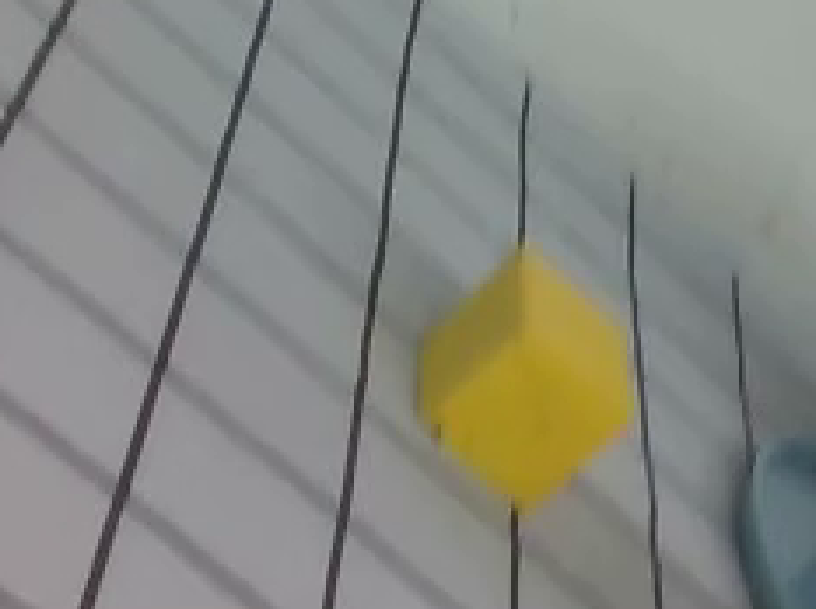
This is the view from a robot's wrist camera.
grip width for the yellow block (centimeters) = 4.8
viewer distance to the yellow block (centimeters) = 46.4
